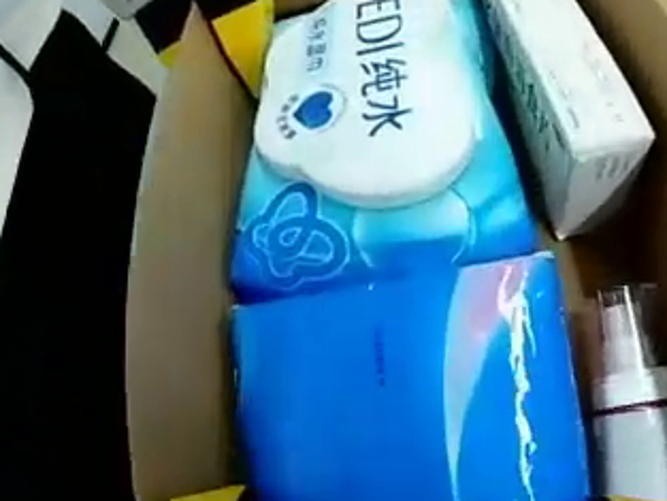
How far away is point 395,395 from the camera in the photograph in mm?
105

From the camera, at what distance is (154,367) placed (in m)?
0.105

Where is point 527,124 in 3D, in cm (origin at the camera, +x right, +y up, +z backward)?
(6.9, 4.8, -14.9)

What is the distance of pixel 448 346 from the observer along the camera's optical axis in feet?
0.346

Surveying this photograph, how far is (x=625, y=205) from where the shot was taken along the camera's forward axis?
137 millimetres

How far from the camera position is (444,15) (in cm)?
14.9

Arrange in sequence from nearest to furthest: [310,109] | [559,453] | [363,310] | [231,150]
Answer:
[559,453] → [363,310] → [310,109] → [231,150]

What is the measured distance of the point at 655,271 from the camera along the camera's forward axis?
4.81 inches

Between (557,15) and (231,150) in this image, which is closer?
(557,15)

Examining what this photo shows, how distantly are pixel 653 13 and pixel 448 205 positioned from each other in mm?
90

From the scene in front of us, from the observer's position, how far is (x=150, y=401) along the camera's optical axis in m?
0.100

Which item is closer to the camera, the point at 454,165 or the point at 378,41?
the point at 454,165

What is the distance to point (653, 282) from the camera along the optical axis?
12.4cm

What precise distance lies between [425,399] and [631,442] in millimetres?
71

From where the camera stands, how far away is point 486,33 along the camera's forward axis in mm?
160

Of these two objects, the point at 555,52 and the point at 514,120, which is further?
the point at 514,120

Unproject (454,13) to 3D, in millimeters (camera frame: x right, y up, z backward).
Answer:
(43, 94, -154)

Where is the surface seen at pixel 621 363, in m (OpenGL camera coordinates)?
(0.090, -0.034, -0.117)

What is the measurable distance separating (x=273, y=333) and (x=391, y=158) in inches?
2.35

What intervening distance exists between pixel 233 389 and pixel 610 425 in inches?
4.72

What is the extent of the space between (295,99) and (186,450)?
11.6 centimetres

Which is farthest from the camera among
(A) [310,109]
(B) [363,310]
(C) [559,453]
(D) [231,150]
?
(D) [231,150]

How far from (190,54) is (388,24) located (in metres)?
0.074
